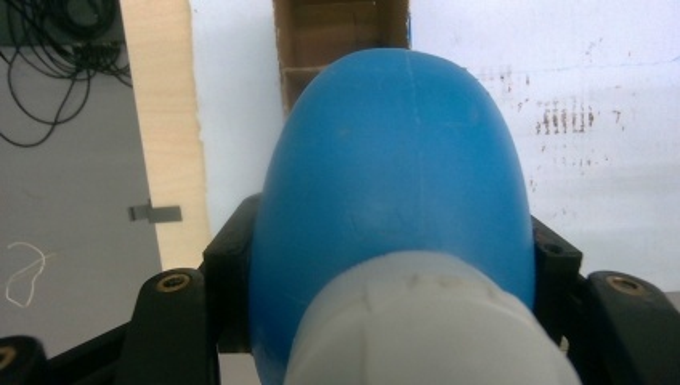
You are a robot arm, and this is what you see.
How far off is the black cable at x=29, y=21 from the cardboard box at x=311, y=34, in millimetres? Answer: The distance separating the cardboard box at x=311, y=34 and the black cable at x=29, y=21 is roughly 965 millimeters.
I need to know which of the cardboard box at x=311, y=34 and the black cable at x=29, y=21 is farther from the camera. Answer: Of the cardboard box at x=311, y=34 and the black cable at x=29, y=21, the more remote from the camera is the black cable.
